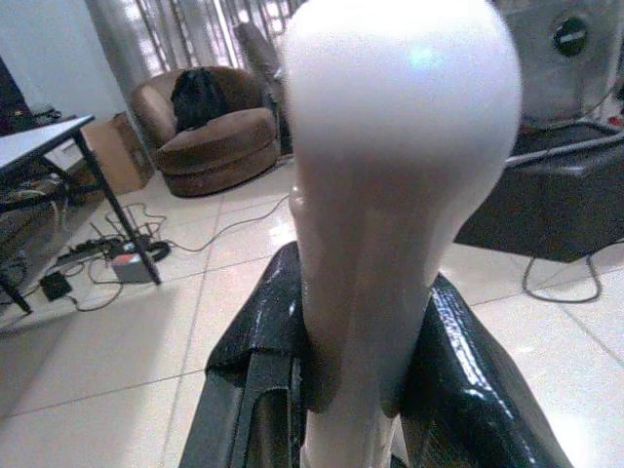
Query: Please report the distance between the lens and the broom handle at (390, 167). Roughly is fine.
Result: I'd estimate 0.06 m.
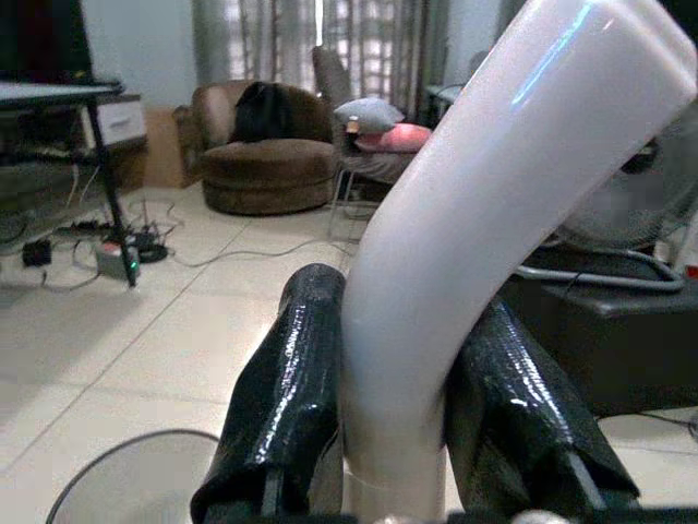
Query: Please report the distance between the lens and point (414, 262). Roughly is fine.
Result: I'd estimate 0.06 m.
